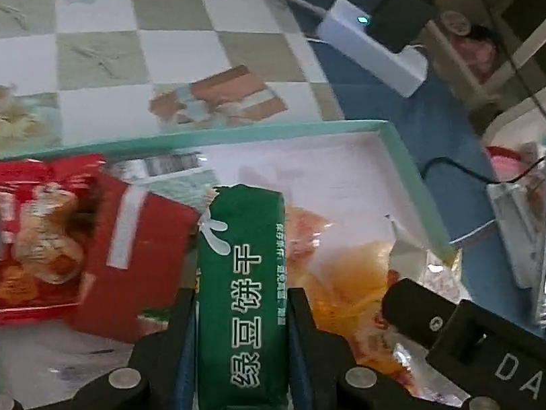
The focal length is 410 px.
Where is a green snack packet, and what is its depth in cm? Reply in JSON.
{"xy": [243, 235], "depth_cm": 11.4}
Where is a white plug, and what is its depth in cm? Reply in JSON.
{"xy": [404, 71], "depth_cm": 36.4}
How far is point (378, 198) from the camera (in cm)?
30.0
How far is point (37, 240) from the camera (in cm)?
16.7
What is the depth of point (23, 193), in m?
0.177
